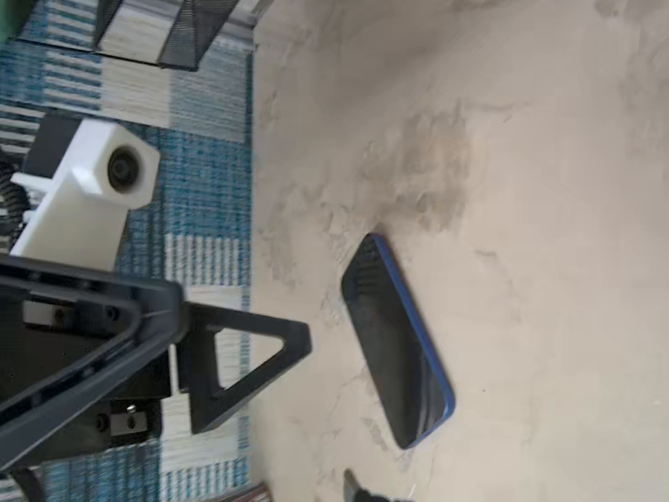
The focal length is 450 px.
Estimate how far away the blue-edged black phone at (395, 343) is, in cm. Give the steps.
Real size ≈ 14.9 cm
Opposite edges: (357, 249), (430, 431)
Size in pixels = sqrt((430 - 357)^2 + (431 - 249)^2) = 196 px
Distance = focal length * real size / size in pixels = 450 * 14.9 / 196 = 34.2 cm
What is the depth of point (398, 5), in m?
0.352
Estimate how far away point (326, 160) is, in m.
0.453
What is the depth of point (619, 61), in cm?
20.8
